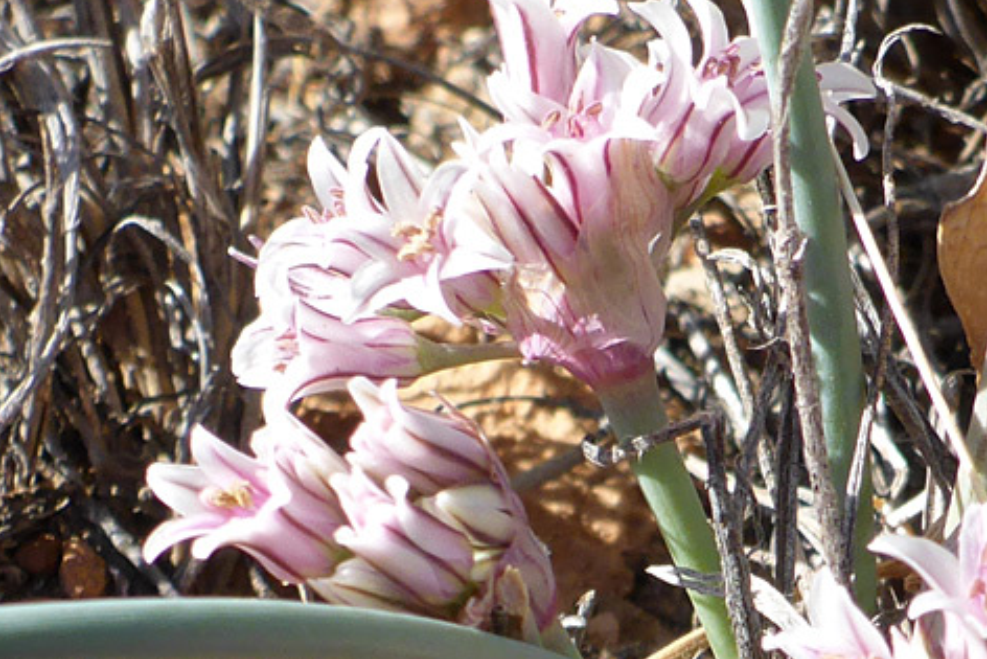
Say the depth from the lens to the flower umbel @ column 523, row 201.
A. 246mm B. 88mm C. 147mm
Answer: C
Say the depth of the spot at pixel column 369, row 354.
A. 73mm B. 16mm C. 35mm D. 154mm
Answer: D
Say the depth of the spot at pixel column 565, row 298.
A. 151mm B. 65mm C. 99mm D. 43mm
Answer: A
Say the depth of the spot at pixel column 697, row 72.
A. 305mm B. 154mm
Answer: B
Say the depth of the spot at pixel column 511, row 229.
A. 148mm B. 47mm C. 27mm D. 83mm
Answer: A
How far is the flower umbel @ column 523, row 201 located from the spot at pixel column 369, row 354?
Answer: 15mm
